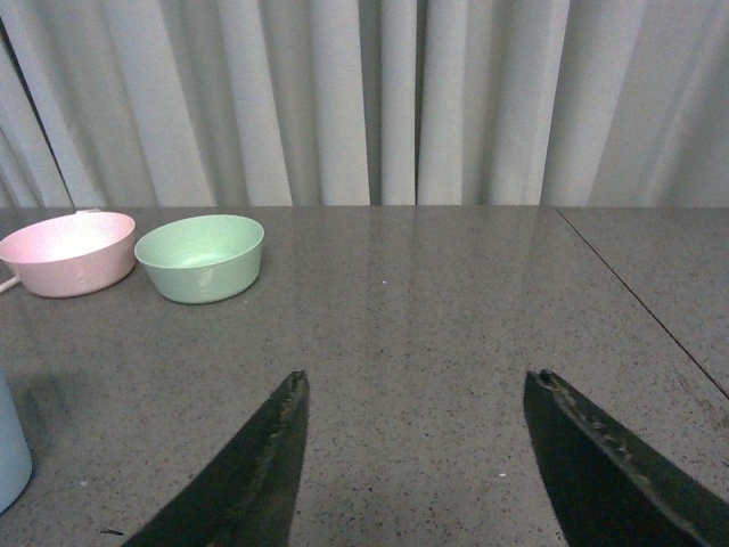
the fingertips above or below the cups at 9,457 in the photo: Above
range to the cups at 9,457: 23.4 centimeters
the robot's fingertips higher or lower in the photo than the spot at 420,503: Higher
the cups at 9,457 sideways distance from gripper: Left 19.3 centimeters
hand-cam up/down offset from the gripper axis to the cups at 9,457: Down 12.8 centimeters
